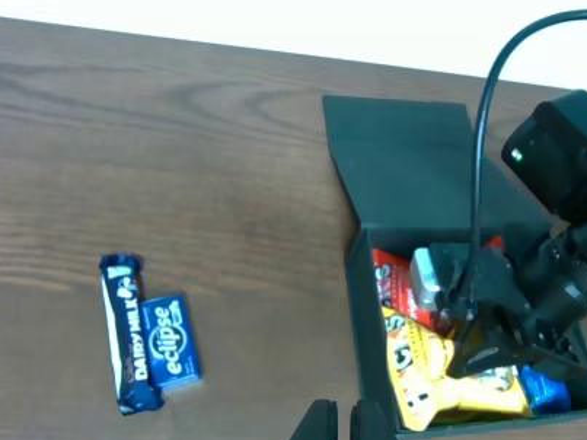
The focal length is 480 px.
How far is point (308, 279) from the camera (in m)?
0.49
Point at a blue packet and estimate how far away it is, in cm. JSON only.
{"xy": [174, 366], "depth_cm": 40.1}
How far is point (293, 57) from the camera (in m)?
0.63
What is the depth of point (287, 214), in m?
0.52
